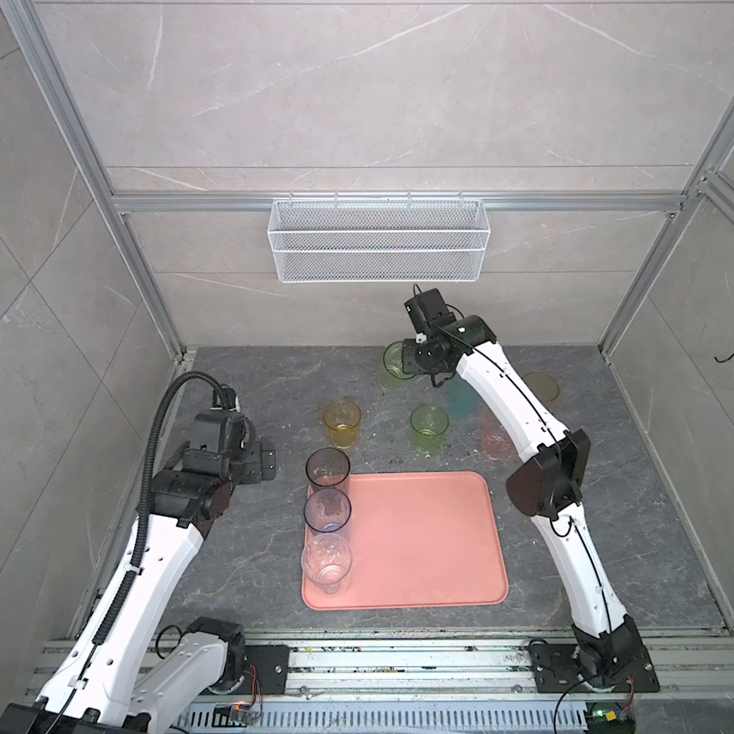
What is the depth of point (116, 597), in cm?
42.9
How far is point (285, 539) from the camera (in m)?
0.897
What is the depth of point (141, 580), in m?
0.445
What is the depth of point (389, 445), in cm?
103.9
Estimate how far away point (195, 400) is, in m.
1.123
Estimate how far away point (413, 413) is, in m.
0.984
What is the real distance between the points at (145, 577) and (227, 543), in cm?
46.4
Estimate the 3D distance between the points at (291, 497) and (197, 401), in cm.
37.2
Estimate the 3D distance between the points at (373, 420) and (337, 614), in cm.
43.3
